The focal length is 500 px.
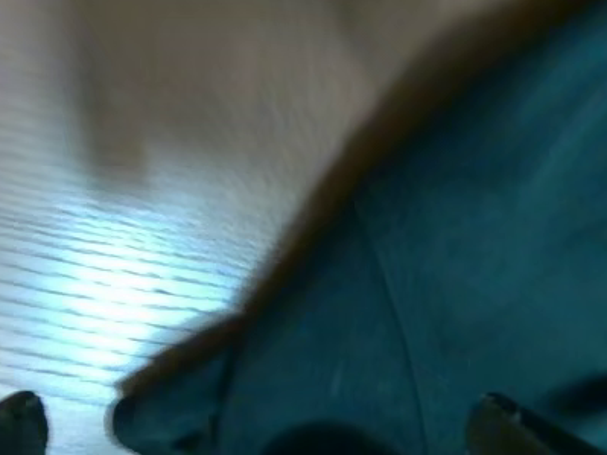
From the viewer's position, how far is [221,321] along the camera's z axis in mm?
180

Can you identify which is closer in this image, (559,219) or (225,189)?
(225,189)

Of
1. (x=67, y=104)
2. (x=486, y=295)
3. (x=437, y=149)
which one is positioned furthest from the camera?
(x=486, y=295)

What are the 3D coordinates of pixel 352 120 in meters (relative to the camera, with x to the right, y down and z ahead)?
(0.016, -0.035, 0.169)

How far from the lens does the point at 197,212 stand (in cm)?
16.6

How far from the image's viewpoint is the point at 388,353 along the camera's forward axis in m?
0.189

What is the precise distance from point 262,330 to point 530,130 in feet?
0.375

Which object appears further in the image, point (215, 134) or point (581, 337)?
point (581, 337)

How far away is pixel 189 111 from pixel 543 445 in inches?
5.07

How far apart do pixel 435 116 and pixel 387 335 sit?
0.263ft

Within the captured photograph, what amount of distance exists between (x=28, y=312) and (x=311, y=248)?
102mm

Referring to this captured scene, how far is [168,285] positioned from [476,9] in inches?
5.44

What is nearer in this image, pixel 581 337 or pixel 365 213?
pixel 365 213

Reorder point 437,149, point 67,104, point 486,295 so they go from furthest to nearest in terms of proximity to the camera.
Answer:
point 486,295
point 437,149
point 67,104

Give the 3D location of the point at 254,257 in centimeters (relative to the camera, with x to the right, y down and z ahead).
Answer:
(-1.8, 1.1, 17.5)

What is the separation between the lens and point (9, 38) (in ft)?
0.456

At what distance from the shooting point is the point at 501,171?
173mm

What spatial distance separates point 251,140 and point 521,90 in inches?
3.48

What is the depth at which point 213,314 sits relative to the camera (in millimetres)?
179

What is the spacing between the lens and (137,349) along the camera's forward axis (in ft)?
0.578

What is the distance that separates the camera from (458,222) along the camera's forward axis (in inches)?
6.98

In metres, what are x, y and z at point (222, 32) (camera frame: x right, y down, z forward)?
(-0.025, -0.060, 0.152)

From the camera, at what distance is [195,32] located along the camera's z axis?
0.492ft
